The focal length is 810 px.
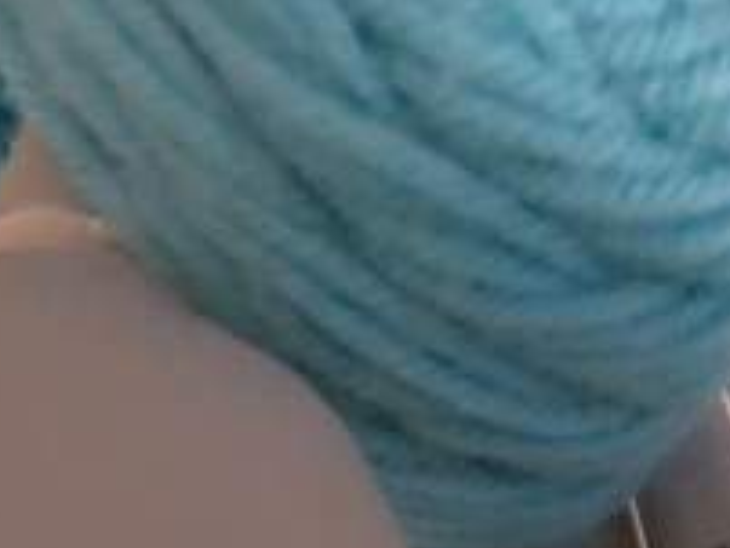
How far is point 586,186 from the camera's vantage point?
73mm

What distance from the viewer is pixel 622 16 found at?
2.87 inches

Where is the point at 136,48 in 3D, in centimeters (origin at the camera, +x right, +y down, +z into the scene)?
(-2.0, -1.7, 7.7)

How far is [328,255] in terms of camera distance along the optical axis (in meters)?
0.07

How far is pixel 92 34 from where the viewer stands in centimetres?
7.8

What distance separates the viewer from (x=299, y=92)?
0.237ft

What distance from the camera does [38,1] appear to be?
81 millimetres

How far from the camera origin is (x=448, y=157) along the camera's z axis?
0.239 ft

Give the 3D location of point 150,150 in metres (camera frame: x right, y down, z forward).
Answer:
(-0.019, -0.010, 0.077)

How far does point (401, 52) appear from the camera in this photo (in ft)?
0.23

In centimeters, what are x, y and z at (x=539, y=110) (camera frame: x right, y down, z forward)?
(1.6, -1.3, 7.2)

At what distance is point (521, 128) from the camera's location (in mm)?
72
